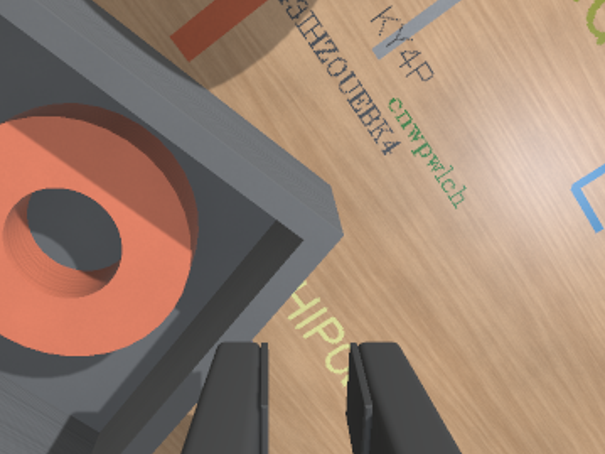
1. what depth is point (80, 37) at
14.2 centimetres
2. Which is farther out, point (256, 176) or point (452, 235)?
point (452, 235)
3. how far away is point (305, 178) from the camera in this shot
18.3 centimetres
4. Quick one: depth of point (450, 267)?
20.9 centimetres
5. Which is farther away in this picture, point (16, 243) or point (447, 348)?
point (447, 348)
6. how far away is point (305, 178) from point (80, 37)
6.8 centimetres
